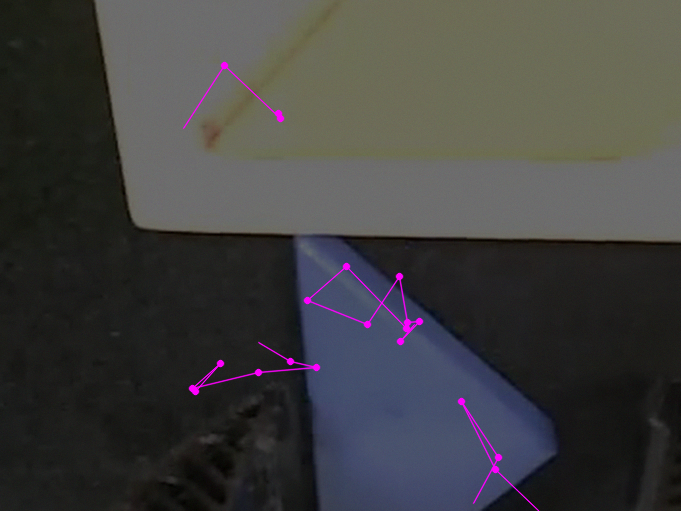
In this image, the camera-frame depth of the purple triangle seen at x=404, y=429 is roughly 13 centimeters.
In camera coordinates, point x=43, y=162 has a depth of 12 centimeters.
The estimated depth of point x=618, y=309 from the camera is 12 centimeters.
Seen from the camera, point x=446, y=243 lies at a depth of 12 centimeters.
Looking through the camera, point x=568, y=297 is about 12 centimeters away.
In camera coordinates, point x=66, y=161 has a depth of 12 centimeters.
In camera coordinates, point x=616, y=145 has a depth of 11 centimeters.
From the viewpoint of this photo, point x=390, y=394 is 13 centimeters away.
